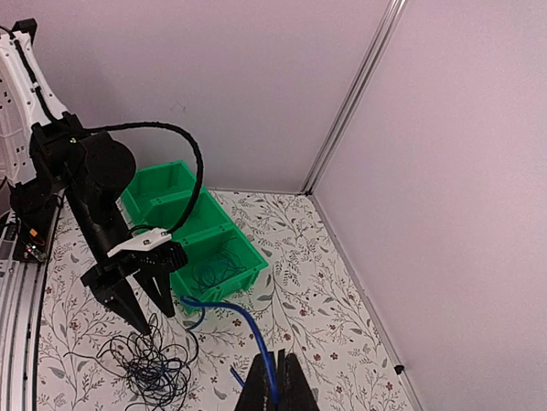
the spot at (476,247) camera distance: 493 mm
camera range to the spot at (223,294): 581 mm
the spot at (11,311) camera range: 407 mm
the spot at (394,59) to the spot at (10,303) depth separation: 270 mm
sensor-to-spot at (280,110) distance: 809 mm
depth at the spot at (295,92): 782 mm
